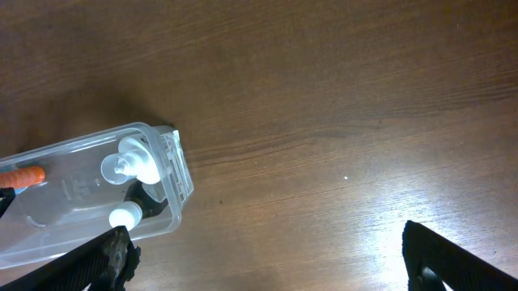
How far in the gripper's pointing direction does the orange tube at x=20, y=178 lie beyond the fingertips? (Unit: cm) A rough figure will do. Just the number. 24
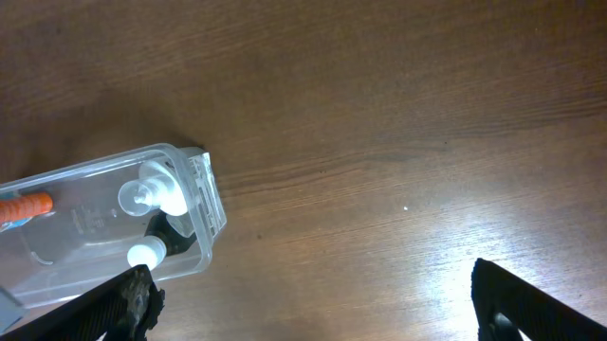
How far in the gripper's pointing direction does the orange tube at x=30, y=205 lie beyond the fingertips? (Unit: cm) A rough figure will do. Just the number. 25
